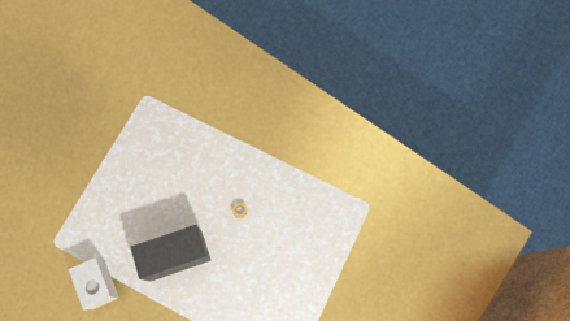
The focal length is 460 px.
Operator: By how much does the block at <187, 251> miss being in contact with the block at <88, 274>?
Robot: approx. 6 centimeters
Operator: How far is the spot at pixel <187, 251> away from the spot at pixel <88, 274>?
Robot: approx. 18 centimeters
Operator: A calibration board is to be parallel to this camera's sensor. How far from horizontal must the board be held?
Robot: approx. 18°
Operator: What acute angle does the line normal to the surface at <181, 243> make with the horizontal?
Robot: approx. 90°
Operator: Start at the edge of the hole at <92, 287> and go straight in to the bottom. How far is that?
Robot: approx. 1 centimeter
